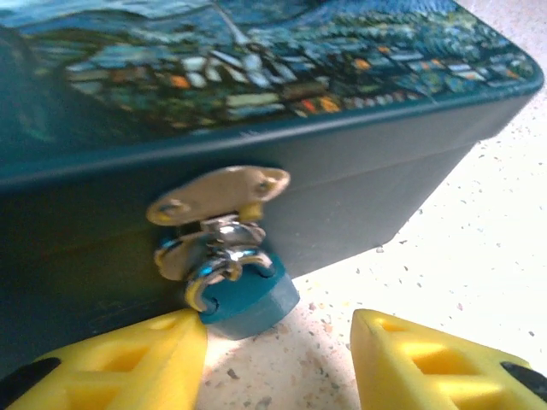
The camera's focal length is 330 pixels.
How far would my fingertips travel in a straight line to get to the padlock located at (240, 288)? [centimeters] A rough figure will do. 2 centimeters
